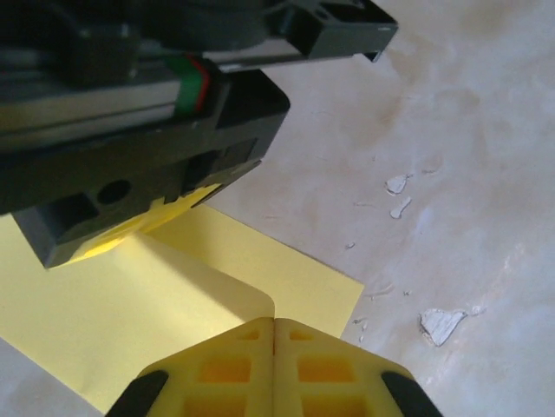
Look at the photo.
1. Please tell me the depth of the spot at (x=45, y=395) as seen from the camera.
5.9 in
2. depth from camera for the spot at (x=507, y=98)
5.5 in
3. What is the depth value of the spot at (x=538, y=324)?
5.0 in
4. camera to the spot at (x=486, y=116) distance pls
5.5 in
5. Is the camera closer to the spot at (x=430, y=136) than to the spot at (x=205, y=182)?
No
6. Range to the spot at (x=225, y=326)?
5.7 in
